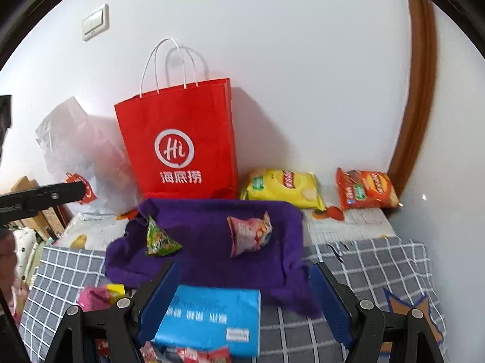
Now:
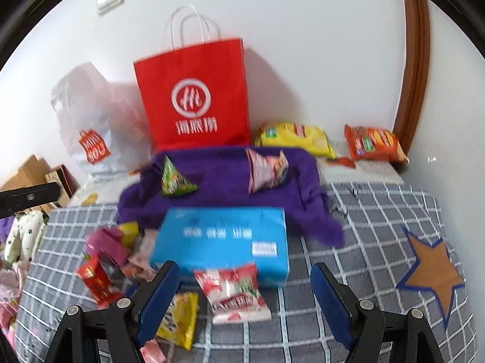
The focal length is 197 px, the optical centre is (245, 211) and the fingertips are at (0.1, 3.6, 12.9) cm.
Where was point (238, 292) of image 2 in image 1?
out of view
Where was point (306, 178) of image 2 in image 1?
[290, 240]
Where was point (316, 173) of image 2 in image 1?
[301, 234]
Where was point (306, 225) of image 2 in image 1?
[283, 298]
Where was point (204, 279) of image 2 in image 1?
[184, 355]
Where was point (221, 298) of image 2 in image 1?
out of view
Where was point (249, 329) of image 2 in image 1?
out of view
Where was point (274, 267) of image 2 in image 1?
[246, 350]
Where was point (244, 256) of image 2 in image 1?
[219, 339]
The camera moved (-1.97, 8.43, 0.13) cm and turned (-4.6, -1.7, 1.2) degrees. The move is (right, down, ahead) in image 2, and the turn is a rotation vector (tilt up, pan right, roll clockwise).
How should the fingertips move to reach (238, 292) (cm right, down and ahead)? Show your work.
In image 1: out of view, so can't triangulate
Depth: about 18.1 cm
Right of the camera: about -0.7 cm
Down from the camera: about 7.9 cm
Offset = (right, down, depth) - fingertips = (-0.7, 7.9, 18.1) - (0.1, 3.6, 12.9) = (-0.8, 4.3, 5.2) cm
Would the fingertips close on that exact spot? no
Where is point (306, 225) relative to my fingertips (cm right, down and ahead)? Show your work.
In image 1: (283, 298)
Lens distortion: too large to triangulate
Depth: about 26.0 cm
Right of the camera: about 8.3 cm
Down from the camera: about 1.8 cm
Offset = (right, down, depth) - fingertips = (8.3, 1.8, 26.0) - (0.1, 3.6, 12.9) = (8.2, -1.8, 13.1) cm
Would the fingertips close on that exact spot? no
